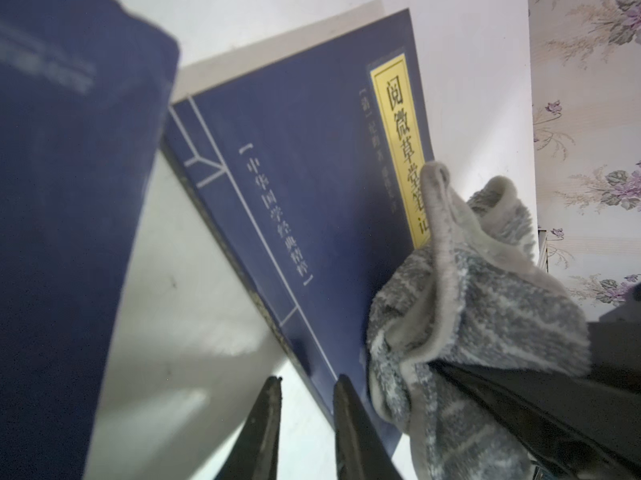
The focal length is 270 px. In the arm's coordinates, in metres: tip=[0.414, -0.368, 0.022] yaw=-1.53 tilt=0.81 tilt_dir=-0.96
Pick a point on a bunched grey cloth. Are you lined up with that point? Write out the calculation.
Bunched grey cloth: pixel (470, 311)
Going straight down, the gripper lands at: (283, 369)
Offset right in the picture ≈ 0.065 m
Offset up in the picture ≈ 0.019 m
Picture right, in the arm's axes = (cos(yaw), sin(yaw)) = (cos(-1.53), sin(-1.53)) = (0.041, -0.999)
Picture up, in the arm's axes = (-sin(yaw), cos(yaw)) = (0.999, 0.041)
Move = offset right × picture right + offset up × picture up = 0.065 × (0.041, -0.999) + 0.019 × (0.999, 0.041) = (0.022, -0.064) m
New position = tip + move = (0.414, -0.368) + (0.022, -0.064) = (0.436, -0.432) m
Distance to move = √(0.022² + (-0.064)²) = 0.068 m
Lined up (within 0.02 m)? 0.068 ≥ 0.02, so no
